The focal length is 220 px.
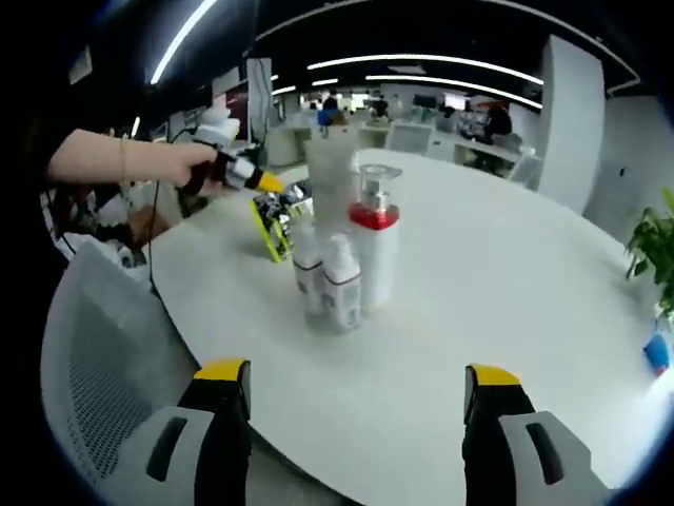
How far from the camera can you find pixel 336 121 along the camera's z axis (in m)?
2.595

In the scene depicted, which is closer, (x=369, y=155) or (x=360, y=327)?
(x=360, y=327)

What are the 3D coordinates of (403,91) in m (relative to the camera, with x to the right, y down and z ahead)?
(1.076, -3.396, 3.376)

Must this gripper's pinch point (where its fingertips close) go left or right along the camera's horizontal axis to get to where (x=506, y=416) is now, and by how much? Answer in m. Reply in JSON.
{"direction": "right", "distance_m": 0.046}

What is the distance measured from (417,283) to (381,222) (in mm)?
151

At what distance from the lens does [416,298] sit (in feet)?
0.930

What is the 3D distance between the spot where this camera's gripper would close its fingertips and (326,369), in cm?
10.4

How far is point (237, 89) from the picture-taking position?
0.515m

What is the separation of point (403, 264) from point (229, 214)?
44.0 centimetres

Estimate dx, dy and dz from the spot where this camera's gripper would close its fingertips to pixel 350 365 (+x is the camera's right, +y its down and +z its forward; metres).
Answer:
(-0.011, 0.052, 0.085)

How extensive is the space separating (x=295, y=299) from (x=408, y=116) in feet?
14.042

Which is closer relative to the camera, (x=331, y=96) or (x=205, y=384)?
(x=205, y=384)

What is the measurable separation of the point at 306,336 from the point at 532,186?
7.600 ft

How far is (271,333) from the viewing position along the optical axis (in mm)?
241

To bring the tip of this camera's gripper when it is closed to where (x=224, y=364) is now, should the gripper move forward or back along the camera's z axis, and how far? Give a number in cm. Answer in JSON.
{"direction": "back", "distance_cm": 4.0}

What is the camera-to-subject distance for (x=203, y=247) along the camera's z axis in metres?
0.387

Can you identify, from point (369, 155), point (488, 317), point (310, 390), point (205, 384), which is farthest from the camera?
point (369, 155)

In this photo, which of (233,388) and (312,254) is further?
(312,254)

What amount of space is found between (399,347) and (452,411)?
9.4cm

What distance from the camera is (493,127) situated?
8.371 ft

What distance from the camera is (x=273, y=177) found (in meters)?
0.338

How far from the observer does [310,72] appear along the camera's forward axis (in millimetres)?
3440

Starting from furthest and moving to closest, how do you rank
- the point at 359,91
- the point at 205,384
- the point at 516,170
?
the point at 359,91 > the point at 516,170 > the point at 205,384

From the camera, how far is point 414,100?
11.178 ft

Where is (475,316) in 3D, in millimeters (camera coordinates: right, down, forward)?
(165, 73, 253)

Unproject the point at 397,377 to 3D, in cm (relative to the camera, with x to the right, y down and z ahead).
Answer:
(4.8, 11.7, 19.9)

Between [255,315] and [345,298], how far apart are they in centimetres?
13.5
